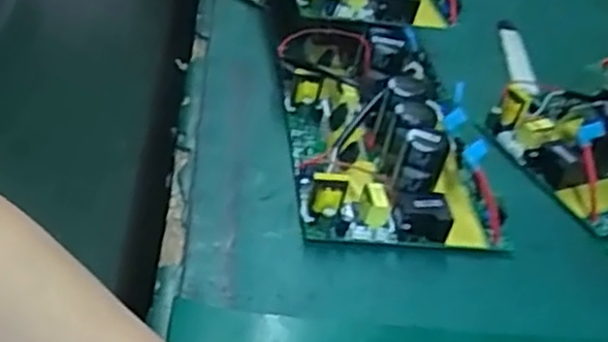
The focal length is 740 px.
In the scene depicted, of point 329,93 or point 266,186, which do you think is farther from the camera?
point 329,93

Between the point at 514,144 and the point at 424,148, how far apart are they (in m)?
0.14

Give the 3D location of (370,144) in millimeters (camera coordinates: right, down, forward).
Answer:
(49, -20, 560)

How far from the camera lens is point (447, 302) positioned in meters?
0.46

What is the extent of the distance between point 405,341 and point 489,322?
2.27 inches

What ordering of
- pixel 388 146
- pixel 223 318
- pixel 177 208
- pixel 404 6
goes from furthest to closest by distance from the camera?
pixel 404 6 → pixel 388 146 → pixel 177 208 → pixel 223 318

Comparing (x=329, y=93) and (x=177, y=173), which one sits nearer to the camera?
(x=177, y=173)

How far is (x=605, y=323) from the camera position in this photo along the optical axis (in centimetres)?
46.6

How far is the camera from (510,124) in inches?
23.67

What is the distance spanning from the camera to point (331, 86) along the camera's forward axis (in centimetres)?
57.0

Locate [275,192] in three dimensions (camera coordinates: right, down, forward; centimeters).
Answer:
(-2.0, 1.5, 50.5)

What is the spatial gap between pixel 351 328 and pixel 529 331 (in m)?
0.11

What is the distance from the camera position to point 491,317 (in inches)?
17.72

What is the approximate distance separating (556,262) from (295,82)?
0.23 m

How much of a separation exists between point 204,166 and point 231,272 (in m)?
0.10

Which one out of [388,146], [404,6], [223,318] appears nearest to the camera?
[223,318]

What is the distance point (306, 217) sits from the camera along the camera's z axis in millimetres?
484

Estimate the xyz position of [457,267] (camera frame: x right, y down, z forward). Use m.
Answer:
(0.098, 0.062, 0.487)

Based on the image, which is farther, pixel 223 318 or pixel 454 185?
pixel 454 185

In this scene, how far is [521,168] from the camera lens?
57.7 cm

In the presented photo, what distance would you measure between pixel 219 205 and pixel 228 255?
0.05 meters

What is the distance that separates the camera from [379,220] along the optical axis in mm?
481

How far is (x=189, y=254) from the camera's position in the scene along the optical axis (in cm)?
44.3
